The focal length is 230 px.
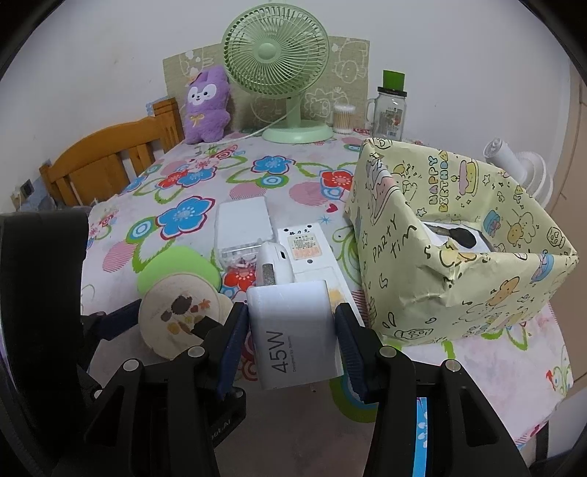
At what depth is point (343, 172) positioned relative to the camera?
34.7 cm

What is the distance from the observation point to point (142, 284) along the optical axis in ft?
0.619

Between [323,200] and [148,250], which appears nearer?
[148,250]

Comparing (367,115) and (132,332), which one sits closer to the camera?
(132,332)

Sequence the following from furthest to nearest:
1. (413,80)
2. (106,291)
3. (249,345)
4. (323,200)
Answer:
(413,80)
(323,200)
(106,291)
(249,345)

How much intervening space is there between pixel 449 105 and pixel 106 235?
916mm

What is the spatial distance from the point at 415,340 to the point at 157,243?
0.278m

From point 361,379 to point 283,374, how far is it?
0.154 ft

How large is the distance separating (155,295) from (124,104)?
2.554 ft

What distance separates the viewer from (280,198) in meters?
0.292

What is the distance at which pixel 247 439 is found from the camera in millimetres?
105

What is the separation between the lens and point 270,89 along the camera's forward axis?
36.4 centimetres

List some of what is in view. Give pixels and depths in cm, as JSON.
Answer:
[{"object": "white remote", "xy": [312, 253], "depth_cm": 19.1}, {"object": "paper-wrapped box", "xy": [458, 264], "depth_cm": 7.2}]

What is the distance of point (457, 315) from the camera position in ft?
0.308

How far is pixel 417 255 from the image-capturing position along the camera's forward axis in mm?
86

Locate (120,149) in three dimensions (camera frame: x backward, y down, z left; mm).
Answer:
(-572, -364, 613)

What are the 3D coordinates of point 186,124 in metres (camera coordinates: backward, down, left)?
(-0.490, -0.339, 0.281)

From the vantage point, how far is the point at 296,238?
0.676ft
